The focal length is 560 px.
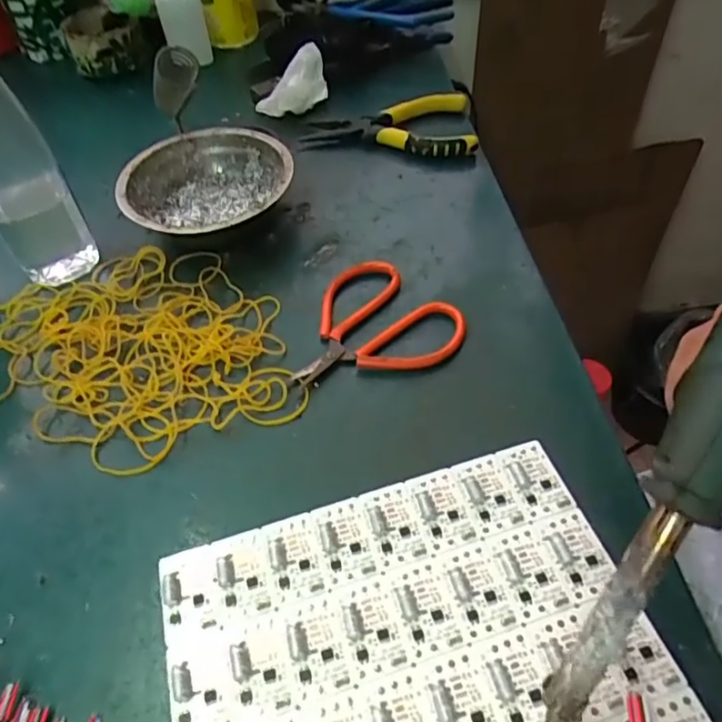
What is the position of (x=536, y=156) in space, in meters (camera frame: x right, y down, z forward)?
(0.240, -0.279, 0.764)

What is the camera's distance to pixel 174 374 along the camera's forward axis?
33.7 cm

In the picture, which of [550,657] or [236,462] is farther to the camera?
[236,462]

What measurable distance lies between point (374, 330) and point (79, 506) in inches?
7.68

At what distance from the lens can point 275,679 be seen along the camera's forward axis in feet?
0.789

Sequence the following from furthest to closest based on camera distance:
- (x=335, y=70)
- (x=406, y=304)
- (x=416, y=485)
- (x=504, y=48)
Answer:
1. (x=504, y=48)
2. (x=335, y=70)
3. (x=406, y=304)
4. (x=416, y=485)

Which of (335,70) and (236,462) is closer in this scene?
(236,462)

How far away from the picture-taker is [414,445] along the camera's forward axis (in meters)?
0.312

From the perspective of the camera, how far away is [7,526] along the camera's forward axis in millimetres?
285

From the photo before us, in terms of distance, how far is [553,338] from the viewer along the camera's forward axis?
0.346m

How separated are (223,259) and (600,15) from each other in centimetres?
55.7

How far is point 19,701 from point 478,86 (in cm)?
67.3

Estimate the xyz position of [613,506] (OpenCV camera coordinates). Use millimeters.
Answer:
(125, 72, 284)

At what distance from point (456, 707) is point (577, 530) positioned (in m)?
0.098

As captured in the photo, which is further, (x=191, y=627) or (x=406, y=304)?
(x=406, y=304)

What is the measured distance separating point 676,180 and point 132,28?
73.5 centimetres

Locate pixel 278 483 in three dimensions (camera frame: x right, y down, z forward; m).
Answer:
(-0.044, 0.065, 0.299)

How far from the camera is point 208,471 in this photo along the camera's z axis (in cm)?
30.3

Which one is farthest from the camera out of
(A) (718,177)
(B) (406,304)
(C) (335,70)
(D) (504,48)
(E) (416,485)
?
(A) (718,177)

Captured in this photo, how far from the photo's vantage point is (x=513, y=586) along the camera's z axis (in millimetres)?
260

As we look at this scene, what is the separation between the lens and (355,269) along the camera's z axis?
380 millimetres

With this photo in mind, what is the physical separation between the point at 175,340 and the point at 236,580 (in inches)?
6.10

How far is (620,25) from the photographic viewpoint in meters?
0.615
